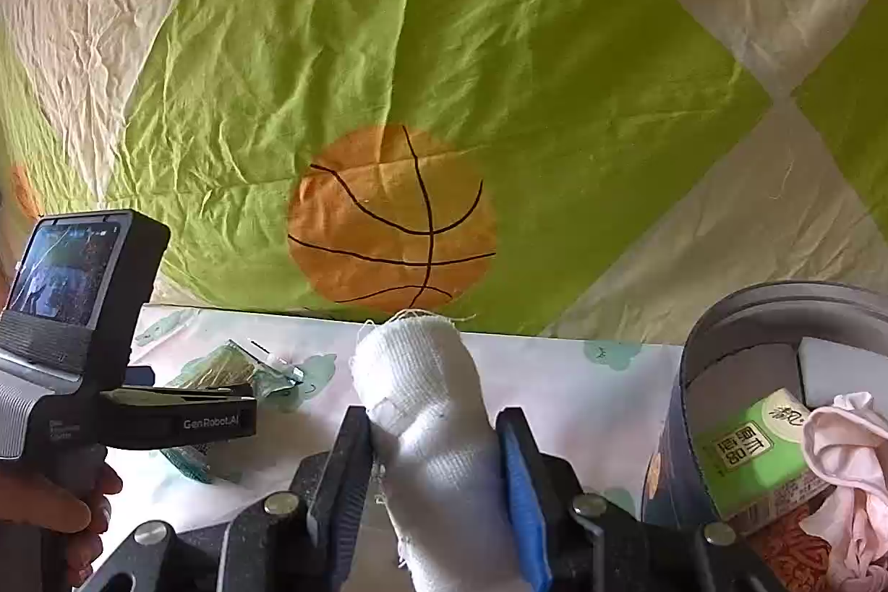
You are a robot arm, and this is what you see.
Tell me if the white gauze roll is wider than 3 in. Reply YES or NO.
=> NO
